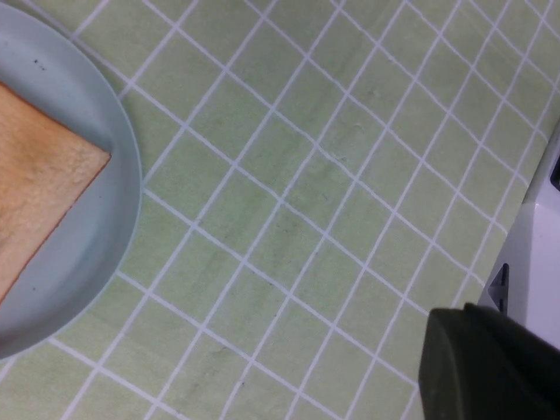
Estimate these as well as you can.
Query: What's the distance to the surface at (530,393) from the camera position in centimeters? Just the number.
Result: 8.9
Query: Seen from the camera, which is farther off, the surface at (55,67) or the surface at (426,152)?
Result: surface at (426,152)
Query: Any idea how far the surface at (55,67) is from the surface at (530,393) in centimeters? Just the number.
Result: 28.3
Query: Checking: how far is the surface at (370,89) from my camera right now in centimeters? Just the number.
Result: 39.2
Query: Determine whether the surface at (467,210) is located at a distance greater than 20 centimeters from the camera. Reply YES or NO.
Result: YES
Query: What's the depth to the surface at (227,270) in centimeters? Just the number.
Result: 32.7
